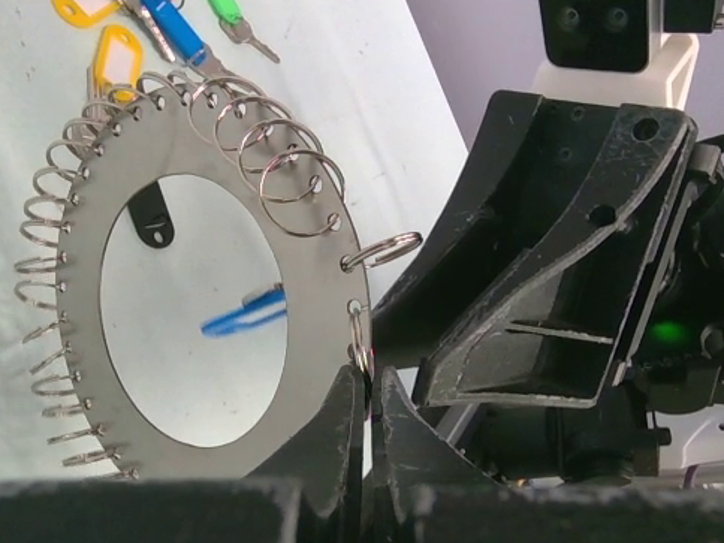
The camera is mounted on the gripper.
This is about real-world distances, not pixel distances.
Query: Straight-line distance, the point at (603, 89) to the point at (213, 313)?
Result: 220 millimetres.
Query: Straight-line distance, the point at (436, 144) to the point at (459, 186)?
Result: 425 millimetres.
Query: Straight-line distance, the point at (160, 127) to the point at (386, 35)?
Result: 471 millimetres.
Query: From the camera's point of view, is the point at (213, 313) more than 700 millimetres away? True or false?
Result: False.
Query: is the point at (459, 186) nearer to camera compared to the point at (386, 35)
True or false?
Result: True.
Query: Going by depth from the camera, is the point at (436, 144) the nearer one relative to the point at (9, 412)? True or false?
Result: False.
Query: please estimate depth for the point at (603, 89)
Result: 221 millimetres.
